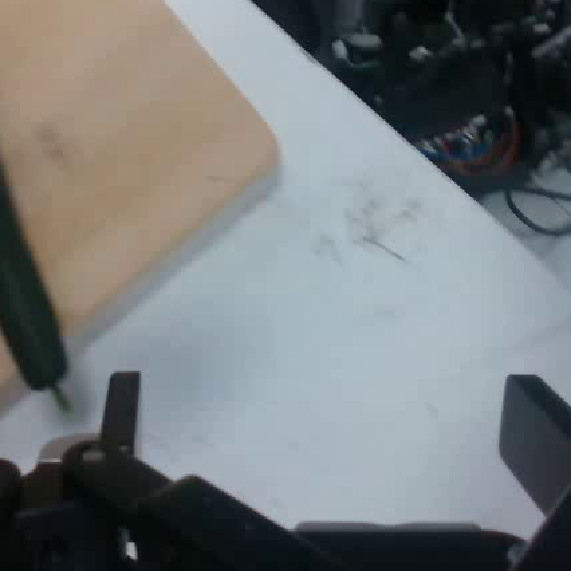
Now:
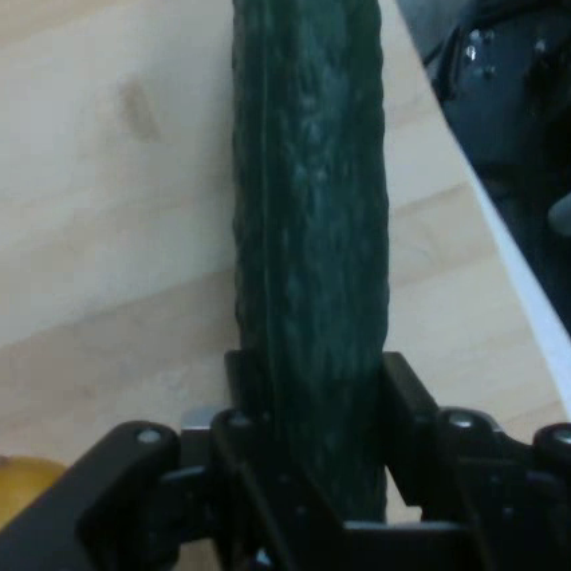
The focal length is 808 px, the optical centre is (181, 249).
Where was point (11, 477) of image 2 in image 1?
out of view
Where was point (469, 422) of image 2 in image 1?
on the gripper
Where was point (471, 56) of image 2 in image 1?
out of view
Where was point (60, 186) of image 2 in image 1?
out of view
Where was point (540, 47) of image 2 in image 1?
out of view
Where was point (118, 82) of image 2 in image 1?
out of view
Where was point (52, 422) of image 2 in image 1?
out of view
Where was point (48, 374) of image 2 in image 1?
out of view
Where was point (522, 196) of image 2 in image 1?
out of view
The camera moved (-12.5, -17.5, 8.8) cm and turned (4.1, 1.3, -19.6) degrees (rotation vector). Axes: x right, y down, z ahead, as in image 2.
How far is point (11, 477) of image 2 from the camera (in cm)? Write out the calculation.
In image 1: out of view, so can't triangulate
Depth by eye ~ 21.7 cm
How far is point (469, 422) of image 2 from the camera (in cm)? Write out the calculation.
In image 1: it moves with the camera, so can't triangulate
Depth by eye ~ 13.6 cm
